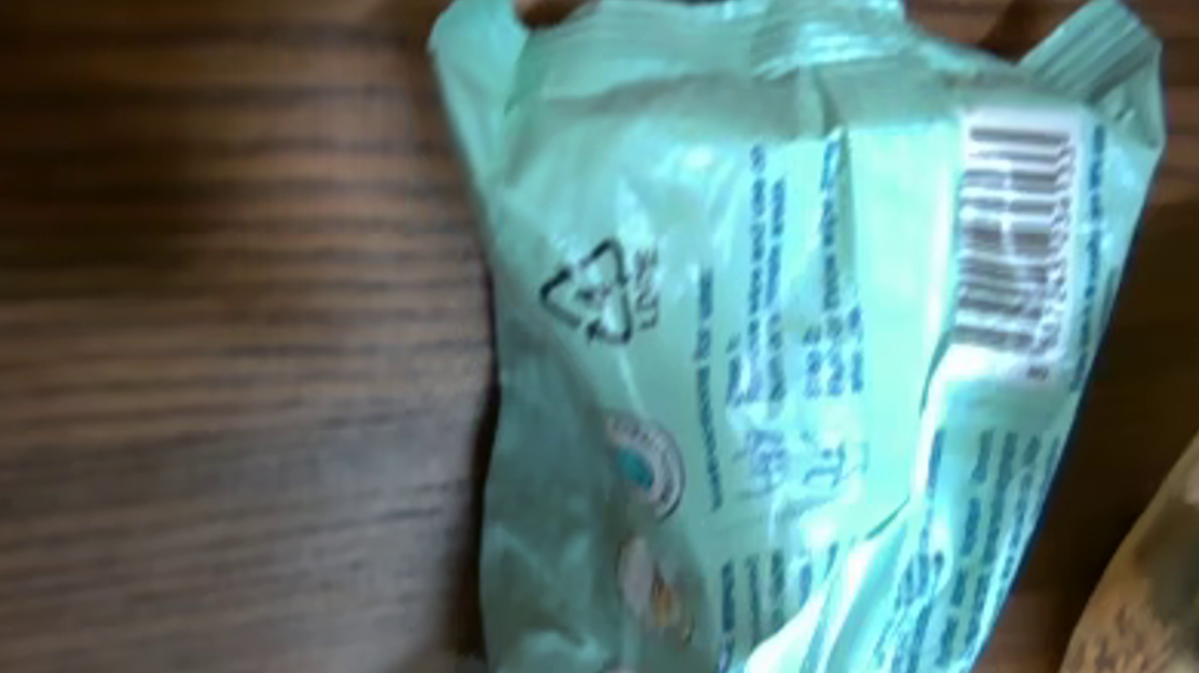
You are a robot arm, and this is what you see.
Q1. To place a cup beside the recycling triangle marked LDPE located at (585, 296) on the side away from the black barcode located at (1022, 145), should it go left or right of the recycling triangle marked LDPE located at (585, 296) in the image?
A1. left

Q2. If the image were cropped to keep only x < width / 2, would the black barcode located at (1022, 145) be cut out?
A2. yes

Q3. If you're looking at the pale green packet located at (810, 204) in the image and want to look at the recycling triangle marked LDPE located at (585, 296) next, which way do you shift your gaze, right or left?
A3. left

Q4. If objects in the photo were listed from top to bottom, which of the black barcode located at (1022, 145) or the recycling triangle marked LDPE located at (585, 296) would come later?
A4. the recycling triangle marked LDPE

